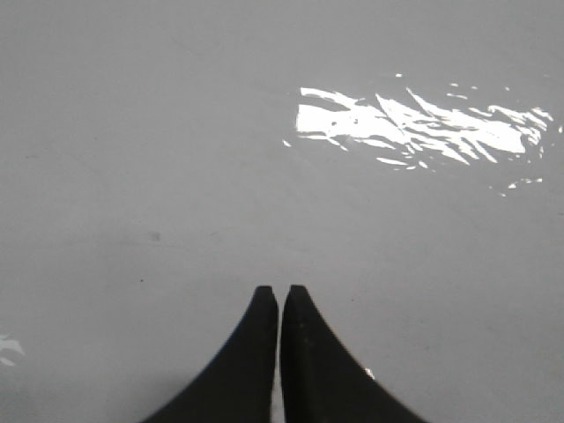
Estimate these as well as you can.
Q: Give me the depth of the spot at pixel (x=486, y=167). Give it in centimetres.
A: Roughly 18.8 centimetres.
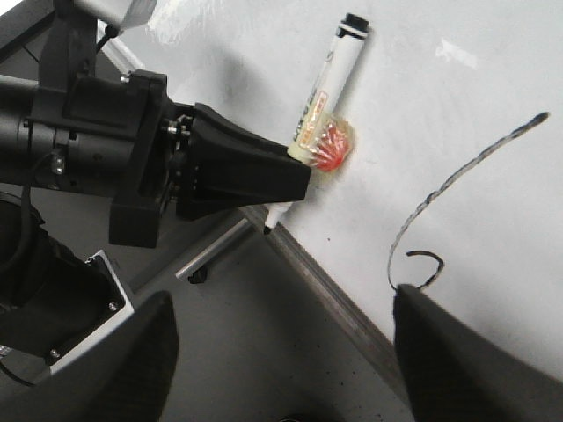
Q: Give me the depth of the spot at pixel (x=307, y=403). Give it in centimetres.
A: Roughly 114.6 centimetres.
